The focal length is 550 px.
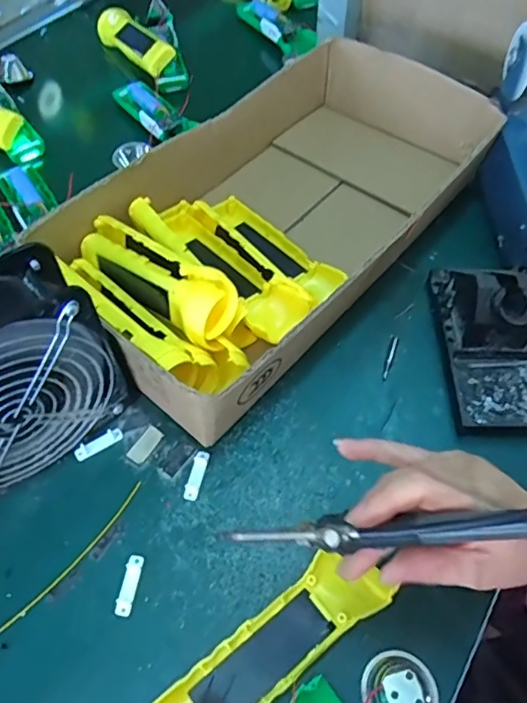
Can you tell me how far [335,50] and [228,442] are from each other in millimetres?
456

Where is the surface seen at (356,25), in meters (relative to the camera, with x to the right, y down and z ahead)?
(0.120, -0.417, 0.705)

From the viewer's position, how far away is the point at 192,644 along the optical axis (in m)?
0.344

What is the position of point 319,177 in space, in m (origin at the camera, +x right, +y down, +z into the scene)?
(0.061, -0.190, 0.602)

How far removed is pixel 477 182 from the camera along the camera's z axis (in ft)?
1.952

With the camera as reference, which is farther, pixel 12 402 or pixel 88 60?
pixel 88 60

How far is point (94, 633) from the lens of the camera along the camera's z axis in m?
0.350

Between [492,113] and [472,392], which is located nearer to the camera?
[472,392]

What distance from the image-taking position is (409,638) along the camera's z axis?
346 mm

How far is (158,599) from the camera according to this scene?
361mm

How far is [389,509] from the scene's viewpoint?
0.889 feet

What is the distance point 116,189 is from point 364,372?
0.874ft

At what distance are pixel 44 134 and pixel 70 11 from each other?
0.206 metres

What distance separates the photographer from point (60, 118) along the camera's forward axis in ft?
3.247

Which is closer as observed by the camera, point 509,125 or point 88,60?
point 509,125

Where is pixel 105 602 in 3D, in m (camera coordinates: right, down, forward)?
(-0.104, 0.165, 0.359)

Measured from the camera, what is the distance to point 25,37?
0.919 m

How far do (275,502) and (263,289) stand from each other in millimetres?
171

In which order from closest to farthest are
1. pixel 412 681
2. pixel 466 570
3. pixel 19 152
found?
pixel 466 570
pixel 412 681
pixel 19 152

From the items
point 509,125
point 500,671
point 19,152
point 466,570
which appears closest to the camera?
point 466,570

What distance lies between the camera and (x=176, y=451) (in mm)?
420

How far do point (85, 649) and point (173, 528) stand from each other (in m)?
0.090
